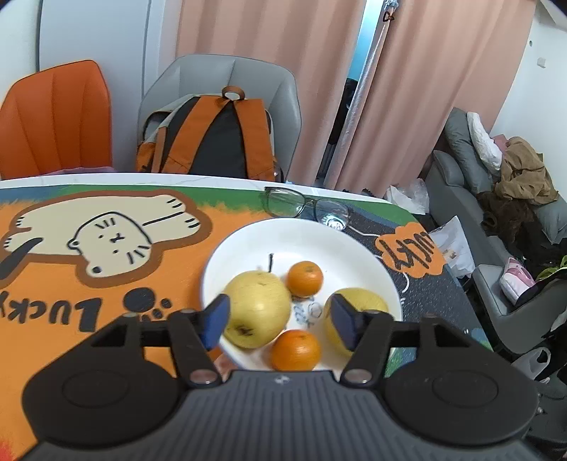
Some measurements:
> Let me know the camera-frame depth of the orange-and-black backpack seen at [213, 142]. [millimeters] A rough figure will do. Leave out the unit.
593
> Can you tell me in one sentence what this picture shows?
A black gripper reaches over a plate of round fruit on a table with a cartoon-print cover, with chairs, a backpack and curtains in the background.
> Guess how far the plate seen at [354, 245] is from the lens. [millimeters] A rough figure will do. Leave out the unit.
314
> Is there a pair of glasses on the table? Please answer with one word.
Yes
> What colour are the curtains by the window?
Dusty pink or beige
